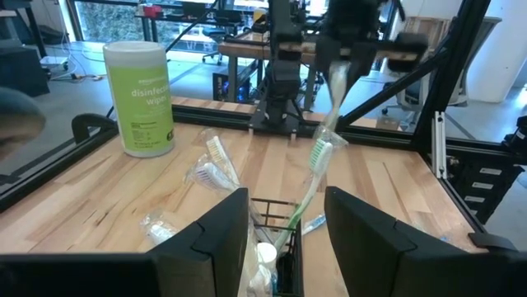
The toothbrush seen at <323, 148> is located one hundred twenty-seven millimetres from the end effector's fingertips.
